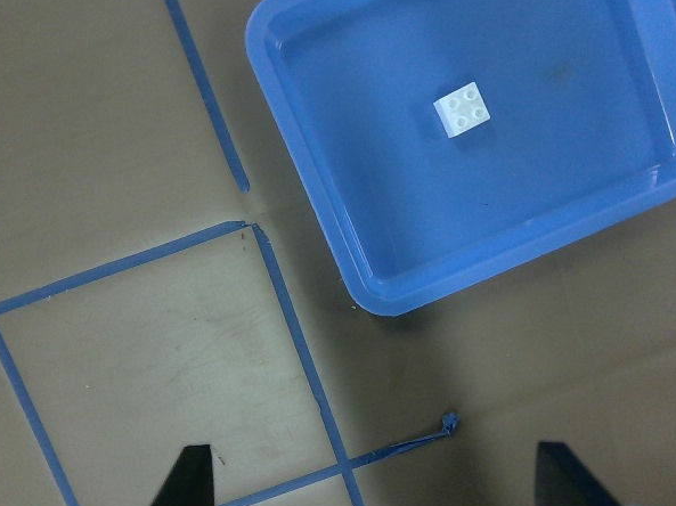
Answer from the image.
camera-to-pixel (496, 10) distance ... 43.7 cm
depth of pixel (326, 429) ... 47.6 cm
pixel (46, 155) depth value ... 43.3 cm
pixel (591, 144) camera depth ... 45.6 cm
